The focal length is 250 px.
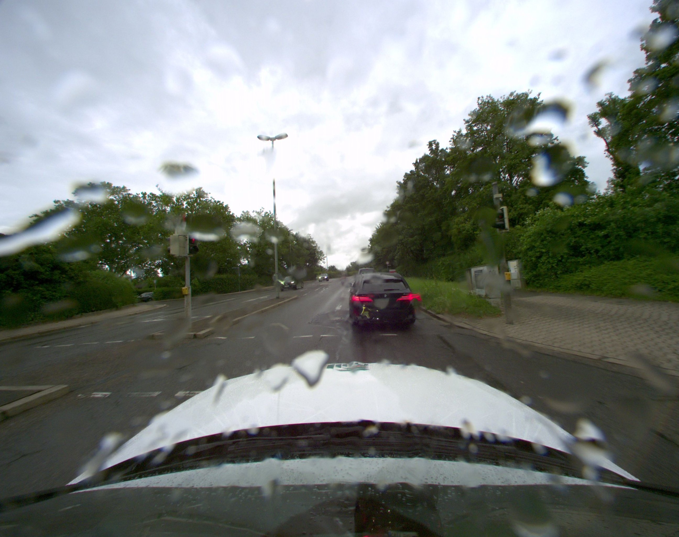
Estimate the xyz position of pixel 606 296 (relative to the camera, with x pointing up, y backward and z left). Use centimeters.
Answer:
(-98, -846, -874)

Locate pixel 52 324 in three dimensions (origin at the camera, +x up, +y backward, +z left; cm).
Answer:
(-246, -1098, 1259)

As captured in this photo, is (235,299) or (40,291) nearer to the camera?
(40,291)

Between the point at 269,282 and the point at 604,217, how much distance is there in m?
37.8

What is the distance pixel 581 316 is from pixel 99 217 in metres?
48.1

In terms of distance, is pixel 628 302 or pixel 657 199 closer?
pixel 628 302

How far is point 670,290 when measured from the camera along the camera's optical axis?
296 inches

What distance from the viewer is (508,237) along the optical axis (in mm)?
14138

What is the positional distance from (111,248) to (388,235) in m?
38.3

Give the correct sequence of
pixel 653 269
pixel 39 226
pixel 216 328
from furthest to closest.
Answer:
pixel 39 226 → pixel 653 269 → pixel 216 328

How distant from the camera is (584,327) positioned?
554 cm

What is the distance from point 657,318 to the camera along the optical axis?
5791 millimetres

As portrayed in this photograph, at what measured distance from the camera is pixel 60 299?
482 inches

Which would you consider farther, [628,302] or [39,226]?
[39,226]

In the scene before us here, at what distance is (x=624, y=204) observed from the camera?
1048cm

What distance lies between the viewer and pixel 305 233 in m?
72.9

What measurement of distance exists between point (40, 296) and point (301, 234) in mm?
49893

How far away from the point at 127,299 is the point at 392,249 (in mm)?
26225

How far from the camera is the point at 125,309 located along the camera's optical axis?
1597cm

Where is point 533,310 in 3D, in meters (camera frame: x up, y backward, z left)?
(-1.25, -7.44, -5.53)

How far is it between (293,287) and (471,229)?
17.7 metres

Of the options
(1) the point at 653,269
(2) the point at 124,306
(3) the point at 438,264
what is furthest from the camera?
(3) the point at 438,264

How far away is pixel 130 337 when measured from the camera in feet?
23.1
